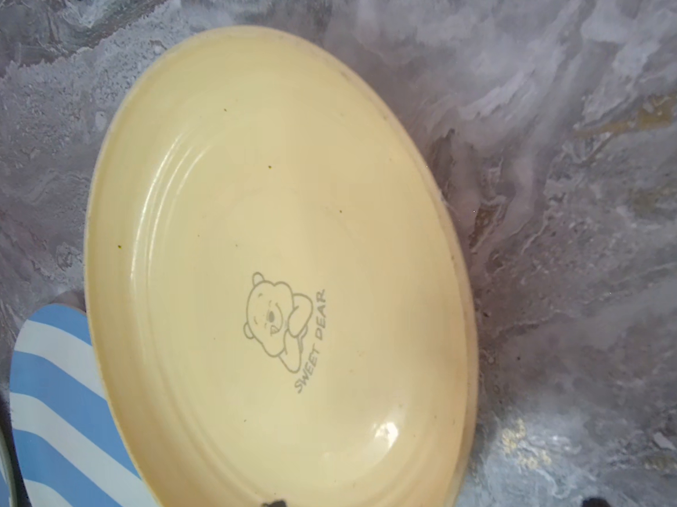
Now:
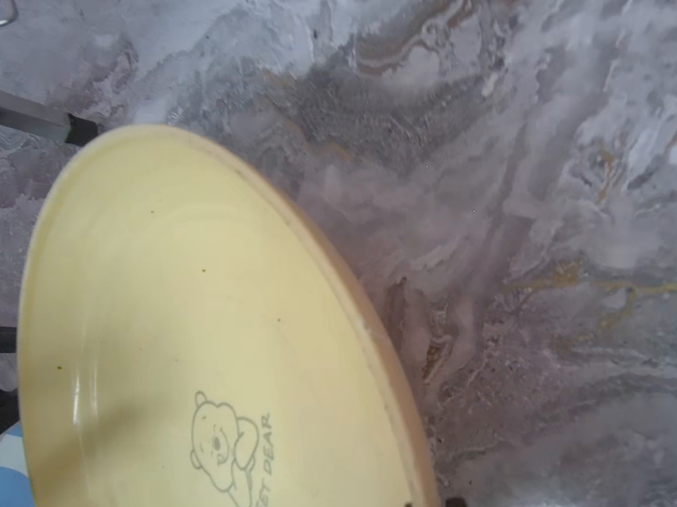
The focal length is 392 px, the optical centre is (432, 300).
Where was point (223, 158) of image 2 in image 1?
moved
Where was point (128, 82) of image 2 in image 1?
out of view
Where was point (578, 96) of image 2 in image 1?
out of view
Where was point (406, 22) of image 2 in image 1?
out of view
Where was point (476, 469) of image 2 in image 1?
[527, 344]
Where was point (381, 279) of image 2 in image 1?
[424, 133]
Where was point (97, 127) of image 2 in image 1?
out of view
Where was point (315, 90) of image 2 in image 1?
out of view
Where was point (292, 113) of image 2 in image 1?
out of view
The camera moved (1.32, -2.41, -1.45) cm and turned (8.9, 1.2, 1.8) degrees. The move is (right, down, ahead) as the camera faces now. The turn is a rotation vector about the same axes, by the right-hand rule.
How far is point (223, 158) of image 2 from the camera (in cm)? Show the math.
Match in image 1: it moved, so can't triangulate
Depth by eye ≈ 9.6 cm
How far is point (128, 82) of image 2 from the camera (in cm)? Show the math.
Match in image 1: out of view, so can't triangulate
Depth by eye ≈ 22.3 cm
